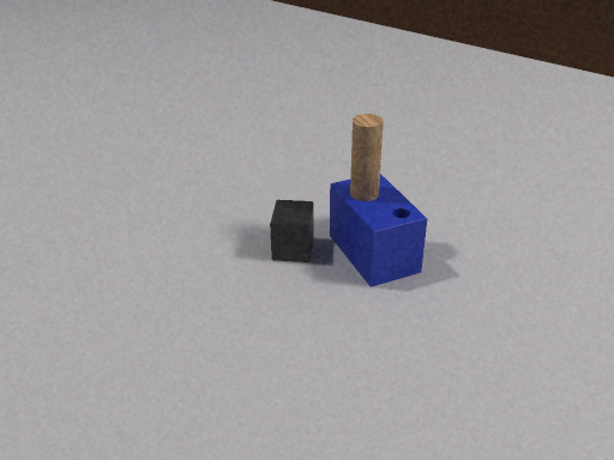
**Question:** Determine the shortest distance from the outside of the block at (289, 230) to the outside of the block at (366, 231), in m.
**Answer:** ~0.013 m

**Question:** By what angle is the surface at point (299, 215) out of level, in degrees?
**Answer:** ~0°

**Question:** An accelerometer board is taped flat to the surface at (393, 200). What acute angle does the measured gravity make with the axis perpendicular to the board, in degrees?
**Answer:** ~0°

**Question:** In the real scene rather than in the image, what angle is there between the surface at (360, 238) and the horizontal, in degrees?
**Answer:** ~90°

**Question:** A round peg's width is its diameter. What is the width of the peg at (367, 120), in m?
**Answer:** ~0.020 m

